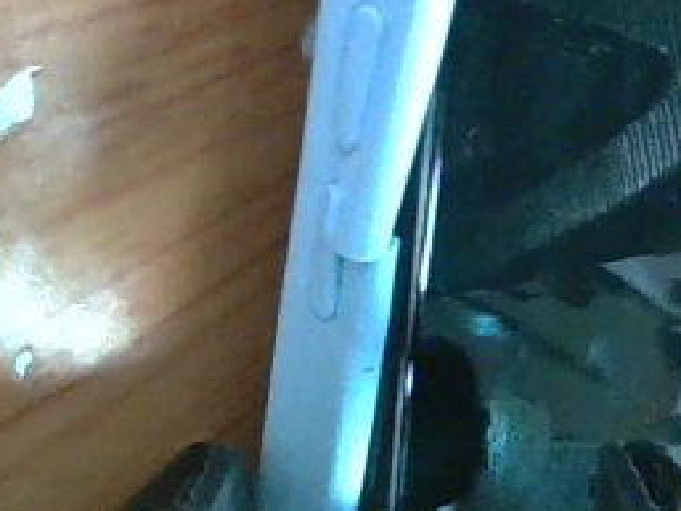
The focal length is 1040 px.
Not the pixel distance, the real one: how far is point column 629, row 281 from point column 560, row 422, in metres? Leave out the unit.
0.016
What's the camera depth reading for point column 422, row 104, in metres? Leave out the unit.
0.075
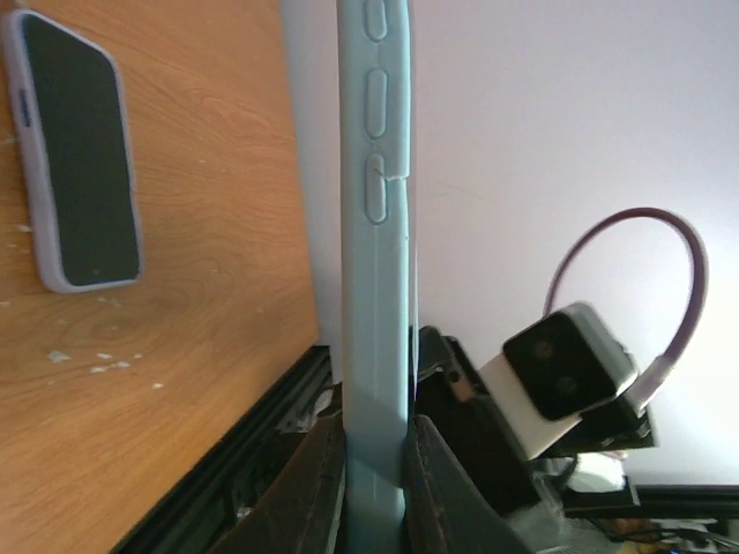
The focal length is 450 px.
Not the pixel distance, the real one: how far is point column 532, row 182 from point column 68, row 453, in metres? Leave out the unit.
0.683
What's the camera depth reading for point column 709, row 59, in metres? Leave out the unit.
0.654
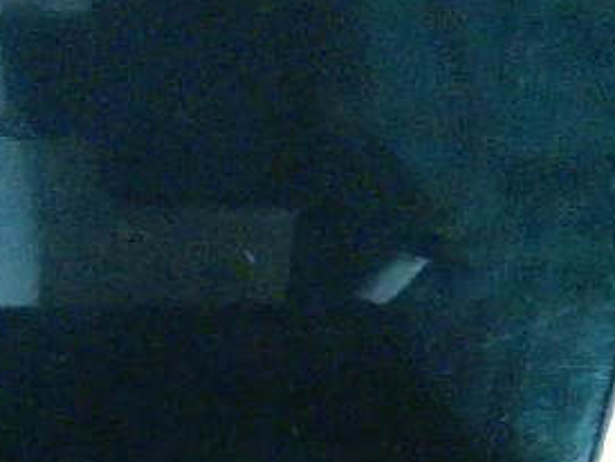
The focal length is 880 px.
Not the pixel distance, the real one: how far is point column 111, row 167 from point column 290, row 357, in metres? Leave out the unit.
0.025
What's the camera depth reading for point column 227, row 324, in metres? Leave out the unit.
0.085
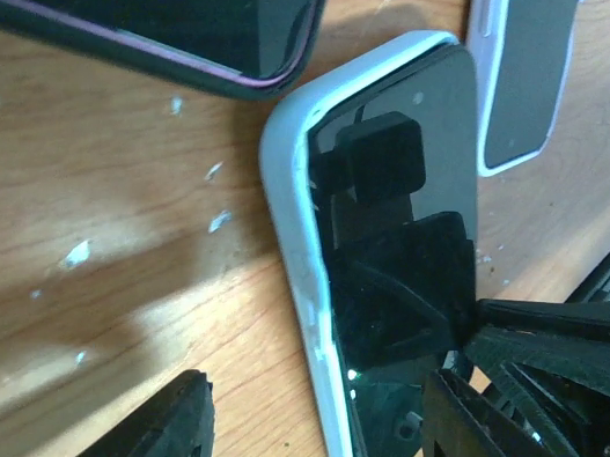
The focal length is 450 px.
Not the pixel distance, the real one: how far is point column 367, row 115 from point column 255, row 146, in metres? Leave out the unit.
0.026
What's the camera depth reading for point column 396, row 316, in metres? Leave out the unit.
0.135
